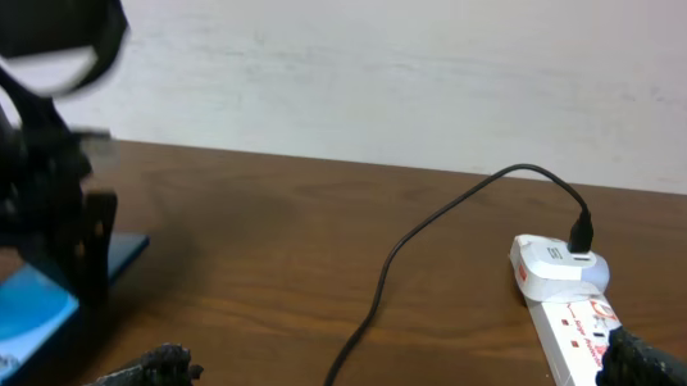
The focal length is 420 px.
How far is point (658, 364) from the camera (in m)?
0.08
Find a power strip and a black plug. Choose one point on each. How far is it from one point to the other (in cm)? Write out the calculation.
Power strip: at (562, 278), depth ~ 33.9 cm
Black plug: at (582, 231), depth ~ 36.3 cm
Gap across the image ~ 4.8 cm
Depth gap = 36.3 - 33.9 = 2.4 cm
Straight-line distance = sqrt(gap across the image**2 + depth gap**2) = sqrt(4.8**2 + 2.4**2) = 5.4 cm
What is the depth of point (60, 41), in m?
0.22
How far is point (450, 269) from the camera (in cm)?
40.6
